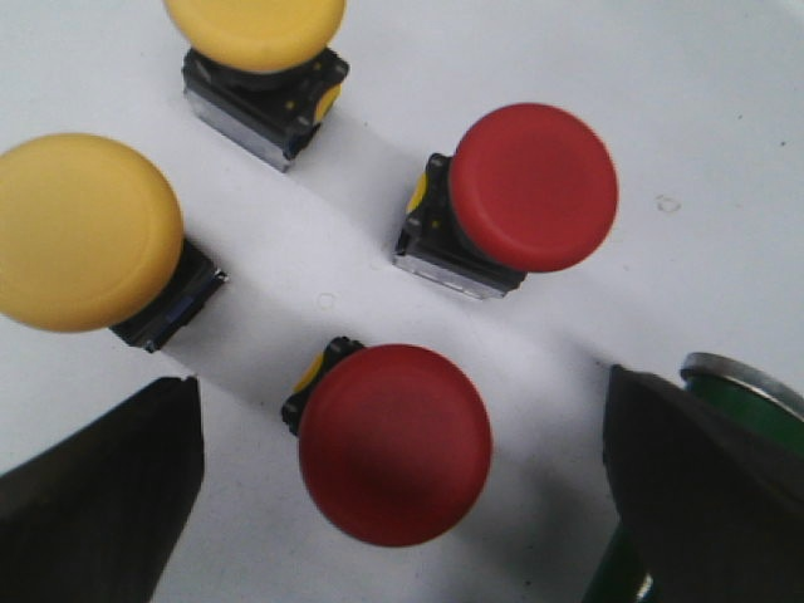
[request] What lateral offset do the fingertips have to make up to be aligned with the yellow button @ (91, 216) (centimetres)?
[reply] From here, 5.7 cm left.
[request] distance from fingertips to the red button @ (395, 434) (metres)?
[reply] Around 0.005 m, I'd say.
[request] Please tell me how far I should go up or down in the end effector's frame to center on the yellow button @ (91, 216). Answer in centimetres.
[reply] Move 4.1 cm up.
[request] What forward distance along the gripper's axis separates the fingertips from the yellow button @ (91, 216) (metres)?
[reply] Roughly 0.016 m.
